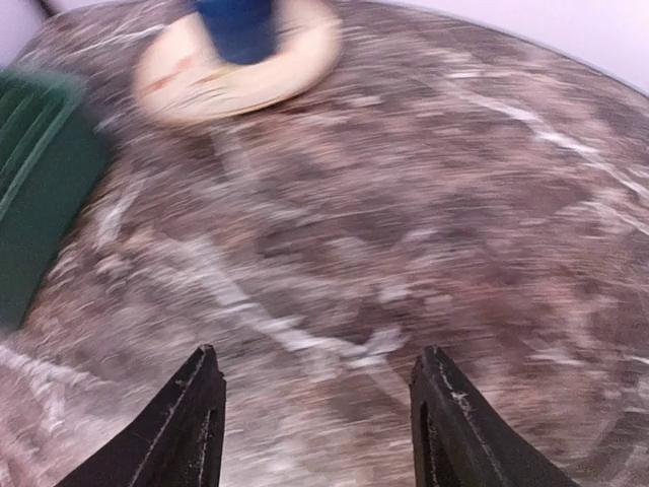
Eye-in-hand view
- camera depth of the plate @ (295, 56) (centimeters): 29
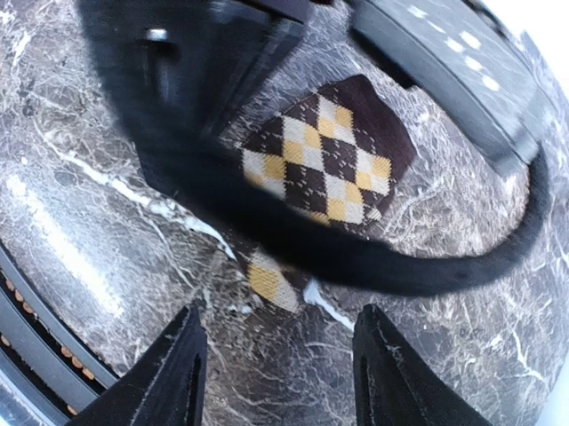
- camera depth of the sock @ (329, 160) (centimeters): 17
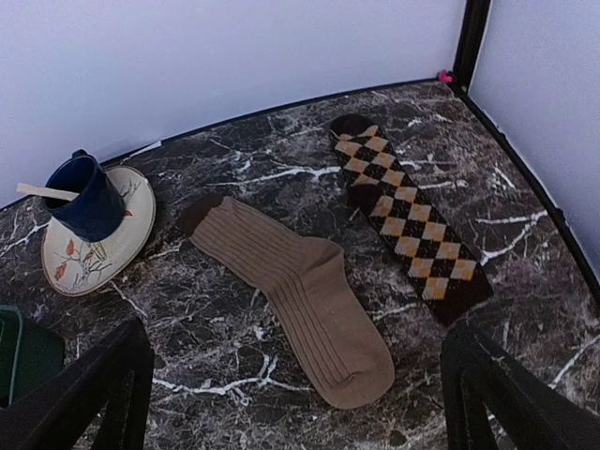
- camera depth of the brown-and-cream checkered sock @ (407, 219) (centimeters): 35
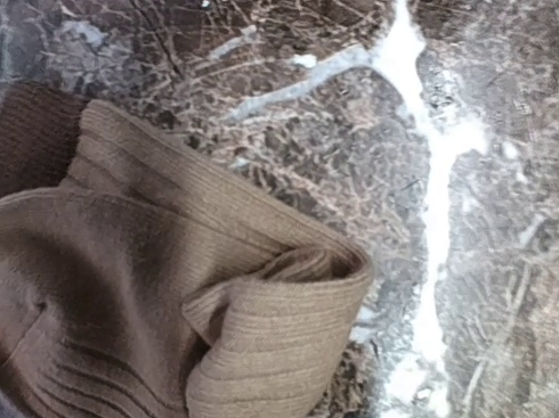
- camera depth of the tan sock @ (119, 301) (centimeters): 8
